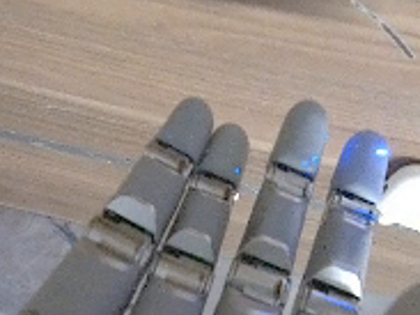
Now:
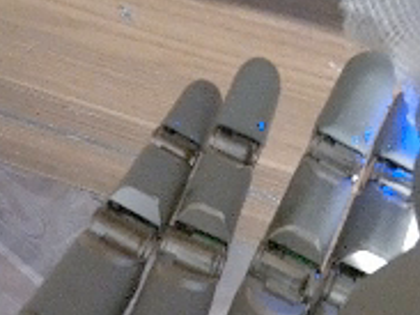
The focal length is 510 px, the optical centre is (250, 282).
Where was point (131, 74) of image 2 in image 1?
[120, 46]
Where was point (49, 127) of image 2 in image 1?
[9, 135]
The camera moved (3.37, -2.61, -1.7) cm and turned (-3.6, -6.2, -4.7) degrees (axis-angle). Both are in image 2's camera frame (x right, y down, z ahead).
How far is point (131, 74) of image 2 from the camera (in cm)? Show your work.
Match in image 1: (120, 46)
Lens distortion: small, but non-square pixels can throw off triangulation
Depth by eye: about 25.8 cm
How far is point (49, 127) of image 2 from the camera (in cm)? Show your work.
Match in image 1: (9, 135)
Lens distortion: small, but non-square pixels can throw off triangulation
Depth by eye: about 42.6 cm
